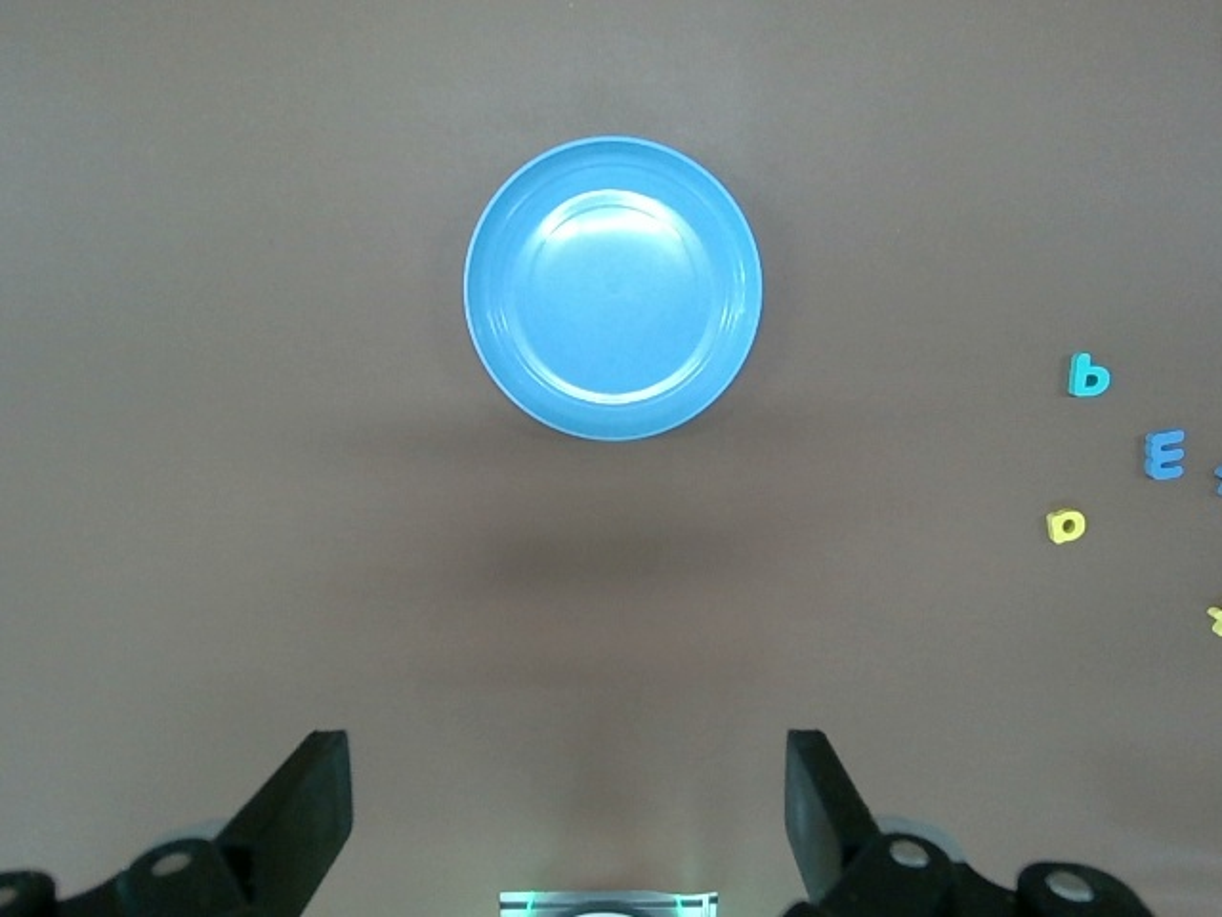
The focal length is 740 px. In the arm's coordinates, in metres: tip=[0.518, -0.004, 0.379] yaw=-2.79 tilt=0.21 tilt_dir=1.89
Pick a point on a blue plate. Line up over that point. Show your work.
Blue plate: pixel (617, 285)
Going straight down, the gripper lands at: (603, 397)
Offset right in the picture ≈ 0.011 m
Offset up in the picture ≈ 0.076 m
Picture right, in the arm's axes = (cos(yaw), sin(yaw)) = (cos(-2.79), sin(-2.79)) = (-0.939, -0.344)
Picture up, in the arm's axes = (-sin(yaw), cos(yaw)) = (0.344, -0.939)
Move = offset right × picture right + offset up × picture up = 0.011 × (-0.939, -0.344) + 0.076 × (0.344, -0.939) = (0.016, -0.075) m
Target = tip + move = (0.518, -0.004) + (0.016, -0.075) = (0.534, -0.079) m
Distance to move = √(0.016² + (-0.075)²) = 0.077 m
Lined up before moving (within 0.02 m)? 0.077 ≥ 0.02, so no
